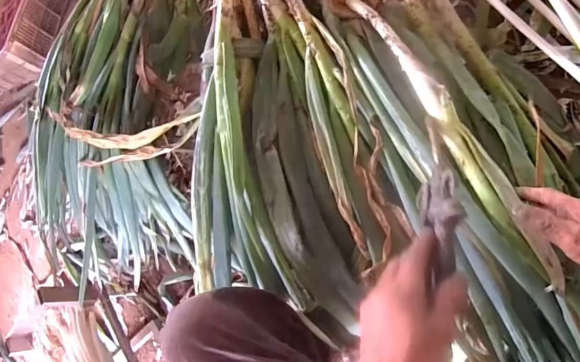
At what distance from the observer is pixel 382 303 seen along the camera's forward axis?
0.317 meters

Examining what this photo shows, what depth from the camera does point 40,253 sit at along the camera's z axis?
4.316ft

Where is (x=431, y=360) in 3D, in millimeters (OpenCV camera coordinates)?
(100, 135, 287)

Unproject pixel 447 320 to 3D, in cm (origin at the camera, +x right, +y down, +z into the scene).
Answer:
(11.4, 10.6, 29.1)

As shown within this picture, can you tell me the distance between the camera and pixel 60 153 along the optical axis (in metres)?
0.862

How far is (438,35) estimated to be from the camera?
0.578 metres

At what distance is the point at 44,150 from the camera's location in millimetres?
860

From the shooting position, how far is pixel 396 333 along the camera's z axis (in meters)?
0.298

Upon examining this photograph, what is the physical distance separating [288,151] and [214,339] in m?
0.285

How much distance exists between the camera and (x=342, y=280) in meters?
0.566

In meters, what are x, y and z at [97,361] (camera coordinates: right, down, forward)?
(-0.475, 0.393, 0.855)

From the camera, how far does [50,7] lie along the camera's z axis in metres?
1.434

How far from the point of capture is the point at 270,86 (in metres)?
0.643

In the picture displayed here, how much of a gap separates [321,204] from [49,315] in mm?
801

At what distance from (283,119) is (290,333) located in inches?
11.88
